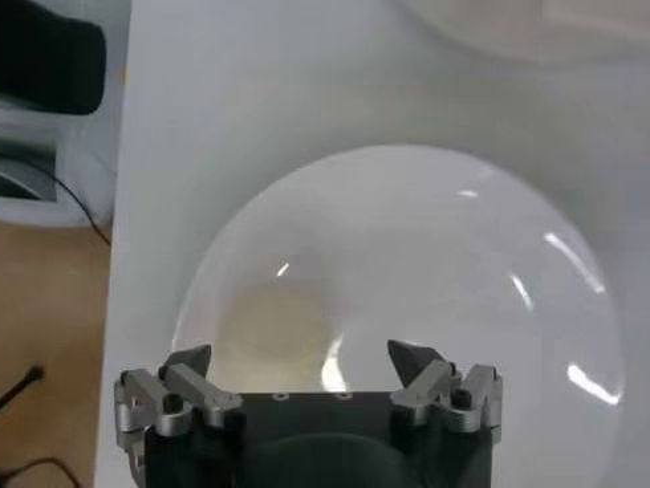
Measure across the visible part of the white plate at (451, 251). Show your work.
Physical size ≈ 28.3 cm
Edge pixels: (226, 228), (622, 373)
Size in the image = √((622 − 226)² + (373 − 228)²) = 422 px
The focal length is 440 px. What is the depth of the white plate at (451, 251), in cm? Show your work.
Distance from the camera = focal length × physical size ÷ size in the image = 440 × 28.3 ÷ 422 = 29.5 cm
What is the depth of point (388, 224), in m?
0.31
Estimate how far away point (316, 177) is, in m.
0.29
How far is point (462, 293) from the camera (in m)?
0.31
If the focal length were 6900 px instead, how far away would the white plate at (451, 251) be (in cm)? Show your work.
Distance from the camera = focal length × physical size ÷ size in the image = 6900 × 28.3 ÷ 422 = 462.7 cm
